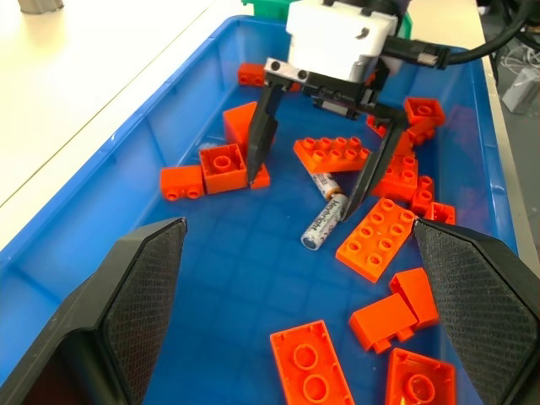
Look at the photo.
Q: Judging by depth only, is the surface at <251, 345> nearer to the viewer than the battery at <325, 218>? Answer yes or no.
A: yes
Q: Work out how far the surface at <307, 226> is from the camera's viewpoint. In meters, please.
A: 0.226 m
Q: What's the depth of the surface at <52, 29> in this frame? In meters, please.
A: 0.423 m
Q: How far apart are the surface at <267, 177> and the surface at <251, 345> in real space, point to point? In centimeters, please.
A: 11.5 cm
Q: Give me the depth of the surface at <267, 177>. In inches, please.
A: 9.5 in
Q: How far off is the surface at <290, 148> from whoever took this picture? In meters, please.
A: 0.275 m
